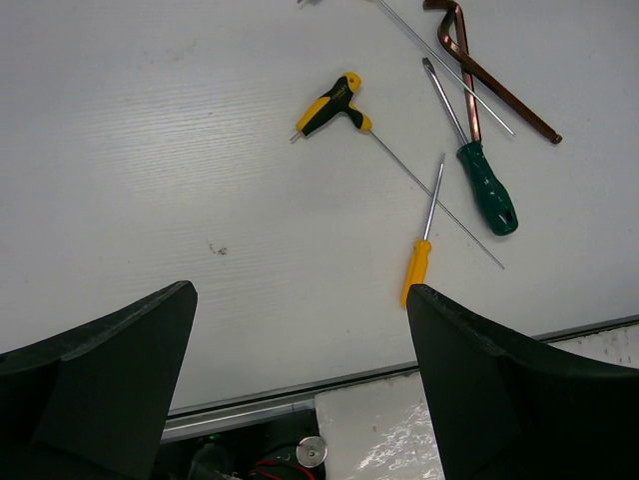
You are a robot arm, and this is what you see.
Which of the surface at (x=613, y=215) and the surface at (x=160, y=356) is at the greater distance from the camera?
surface at (x=613, y=215)

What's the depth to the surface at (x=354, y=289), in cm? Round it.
38

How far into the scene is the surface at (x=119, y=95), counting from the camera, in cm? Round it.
35

